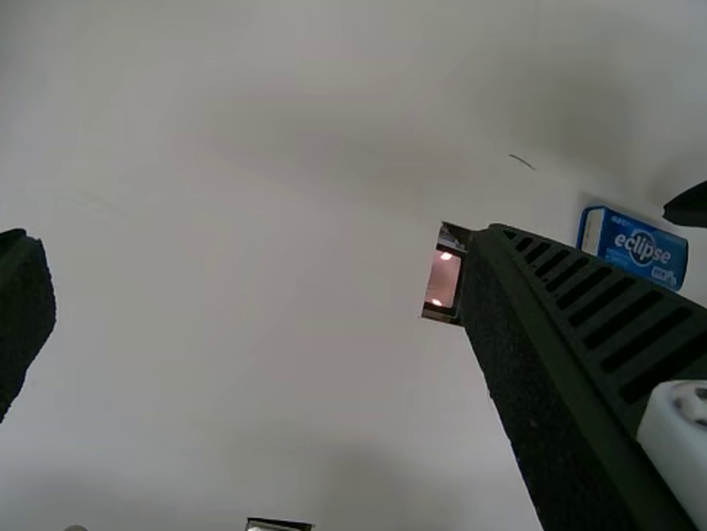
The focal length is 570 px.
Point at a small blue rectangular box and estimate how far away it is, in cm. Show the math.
Position in the image: (649, 253)
Endpoints: (581, 224), (686, 267)
Apparent size = sqrt((686 - 581)**2 + (267 - 224)**2) = 113 px
Real size ~ 7.9 cm
Distance = focal length * real size / apparent size = 570 * 7.9 / 113 = 39.8 cm
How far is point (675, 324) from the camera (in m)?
0.080
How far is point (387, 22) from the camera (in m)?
0.351
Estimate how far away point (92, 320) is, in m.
0.280
